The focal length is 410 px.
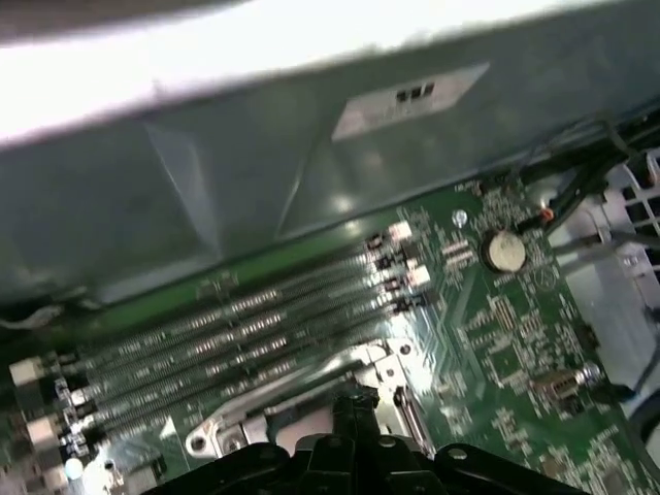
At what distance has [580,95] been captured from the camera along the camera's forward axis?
13.0cm

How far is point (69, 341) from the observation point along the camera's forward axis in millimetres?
157

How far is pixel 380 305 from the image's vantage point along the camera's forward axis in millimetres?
185

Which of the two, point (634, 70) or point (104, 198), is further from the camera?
point (634, 70)

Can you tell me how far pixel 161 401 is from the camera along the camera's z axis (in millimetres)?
161

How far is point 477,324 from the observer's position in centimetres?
19.6

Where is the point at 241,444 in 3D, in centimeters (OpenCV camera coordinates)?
(-3.4, 7.5, 15.9)

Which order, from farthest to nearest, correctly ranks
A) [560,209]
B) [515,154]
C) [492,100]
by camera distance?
[560,209], [515,154], [492,100]

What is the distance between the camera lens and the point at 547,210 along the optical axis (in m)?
0.191

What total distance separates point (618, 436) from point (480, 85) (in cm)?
20.5

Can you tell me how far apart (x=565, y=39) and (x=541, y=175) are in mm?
174

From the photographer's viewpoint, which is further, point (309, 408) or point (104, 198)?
point (309, 408)

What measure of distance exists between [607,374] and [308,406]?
0.557 ft

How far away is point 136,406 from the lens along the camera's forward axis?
158mm

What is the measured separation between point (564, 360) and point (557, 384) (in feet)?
0.069

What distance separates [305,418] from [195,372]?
0.048 meters

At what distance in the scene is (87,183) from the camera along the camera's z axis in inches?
2.62

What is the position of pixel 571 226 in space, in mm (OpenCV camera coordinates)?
(143, -16, 238)

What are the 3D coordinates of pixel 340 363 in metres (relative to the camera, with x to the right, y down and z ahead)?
(0.005, 0.048, 0.176)

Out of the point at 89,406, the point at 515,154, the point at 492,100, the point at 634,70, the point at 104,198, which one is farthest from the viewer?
the point at 515,154

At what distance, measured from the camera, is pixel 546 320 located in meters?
0.205

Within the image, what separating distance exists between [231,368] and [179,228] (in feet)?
0.260

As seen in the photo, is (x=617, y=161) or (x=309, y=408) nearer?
(x=309, y=408)
